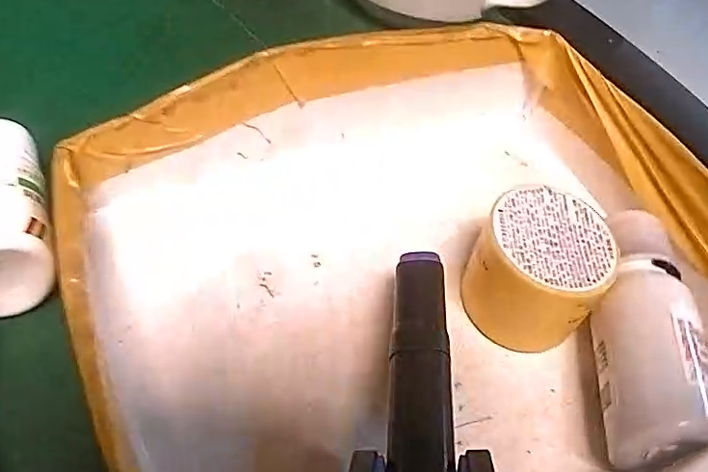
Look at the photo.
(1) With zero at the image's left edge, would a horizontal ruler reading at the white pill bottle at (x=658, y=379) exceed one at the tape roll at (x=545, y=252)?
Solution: Yes
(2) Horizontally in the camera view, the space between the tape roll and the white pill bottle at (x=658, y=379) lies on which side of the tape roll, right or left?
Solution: Right
